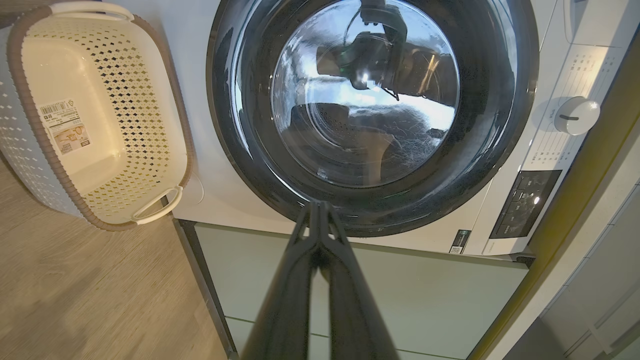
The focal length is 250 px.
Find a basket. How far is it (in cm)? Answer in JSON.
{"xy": [96, 145], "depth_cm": 43.4}
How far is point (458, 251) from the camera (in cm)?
47.9
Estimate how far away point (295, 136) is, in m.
0.445
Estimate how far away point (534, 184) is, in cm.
39.9
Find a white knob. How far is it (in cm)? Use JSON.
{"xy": [578, 113], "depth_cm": 32.9}
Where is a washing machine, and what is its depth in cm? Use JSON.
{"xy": [403, 109], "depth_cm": 39.6}
